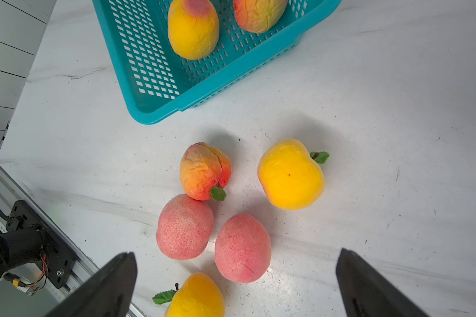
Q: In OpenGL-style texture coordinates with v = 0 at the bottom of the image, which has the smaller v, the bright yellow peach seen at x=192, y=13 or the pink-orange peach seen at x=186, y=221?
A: the pink-orange peach
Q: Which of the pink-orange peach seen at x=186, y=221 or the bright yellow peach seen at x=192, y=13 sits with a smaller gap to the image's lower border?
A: the pink-orange peach
